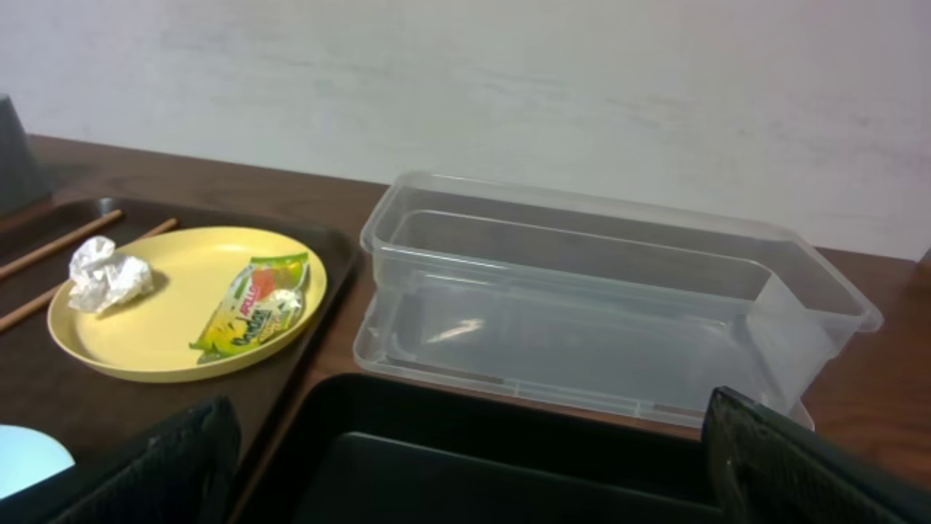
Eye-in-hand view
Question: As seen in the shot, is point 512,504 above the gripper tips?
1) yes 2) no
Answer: 2)

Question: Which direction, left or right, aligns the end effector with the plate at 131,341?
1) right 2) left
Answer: 2)

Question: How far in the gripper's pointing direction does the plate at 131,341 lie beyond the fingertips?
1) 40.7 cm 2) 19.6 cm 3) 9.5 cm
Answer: 2)

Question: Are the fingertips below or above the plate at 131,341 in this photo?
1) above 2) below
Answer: 2)

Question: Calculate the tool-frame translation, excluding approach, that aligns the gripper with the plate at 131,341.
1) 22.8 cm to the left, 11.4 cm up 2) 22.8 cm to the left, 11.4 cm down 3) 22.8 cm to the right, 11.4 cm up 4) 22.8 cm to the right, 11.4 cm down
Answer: 2)

